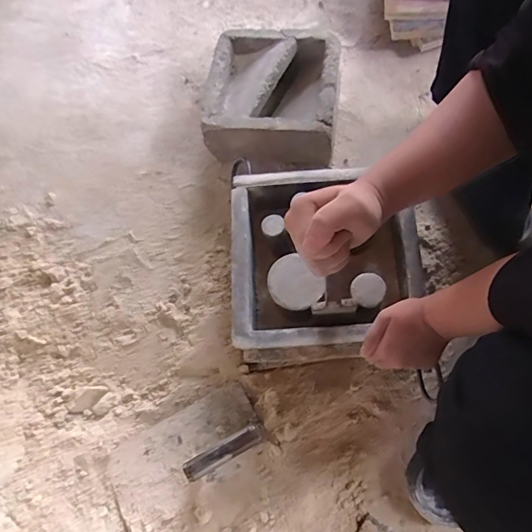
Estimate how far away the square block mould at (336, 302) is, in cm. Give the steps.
Endpoints: (324, 167), (324, 362)
True size ≈ 26.3 cm
Size in the image = 362 − 167 = 195 px
Focal length ≈ 440 px
Distance from the camera = focal length × true size / size in the image = 440 × 26.3 / 195 = 59.3 cm
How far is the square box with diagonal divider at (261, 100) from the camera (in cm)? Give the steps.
Endpoints: (270, 29), (270, 169)
True size ≈ 22.9 cm
Size in the image = 169 − 29 = 140 px
Distance from the camera = focal length × true size / size in the image = 440 × 22.9 / 140 = 72.0 cm
